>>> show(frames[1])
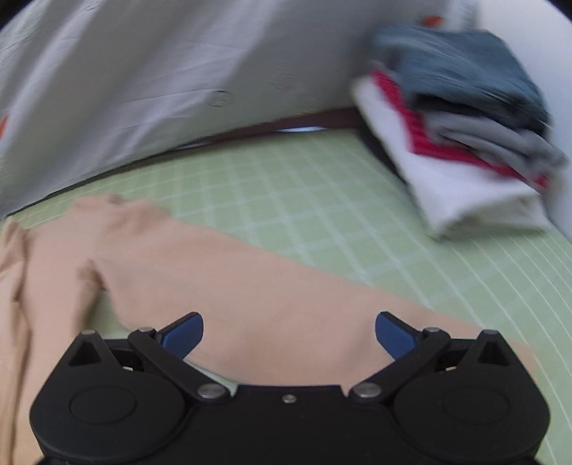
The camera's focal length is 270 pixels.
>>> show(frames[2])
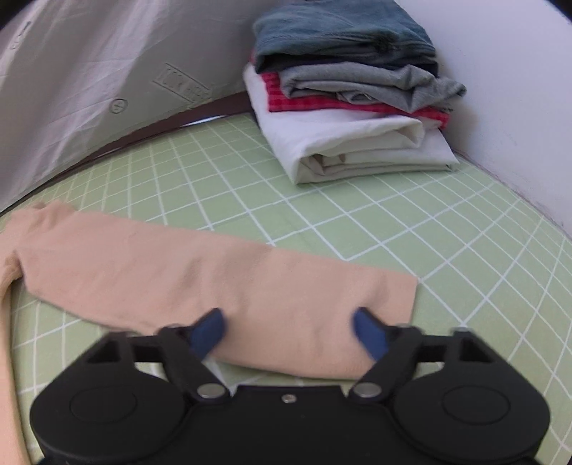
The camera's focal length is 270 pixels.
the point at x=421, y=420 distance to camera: 4.2 centimeters
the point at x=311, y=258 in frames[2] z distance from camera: 19.6 centimeters
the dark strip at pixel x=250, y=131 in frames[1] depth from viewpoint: 42.3 centimeters
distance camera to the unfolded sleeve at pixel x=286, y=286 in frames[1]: 21.0 centimeters
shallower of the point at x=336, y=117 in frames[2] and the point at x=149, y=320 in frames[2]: the point at x=149, y=320 in frames[2]
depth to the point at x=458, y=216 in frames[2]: 23.9 centimeters
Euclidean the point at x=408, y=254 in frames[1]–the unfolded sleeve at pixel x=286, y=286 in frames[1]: 12.0 centimeters
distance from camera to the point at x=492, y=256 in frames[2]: 19.7 centimeters
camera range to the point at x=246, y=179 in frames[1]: 33.2 centimeters
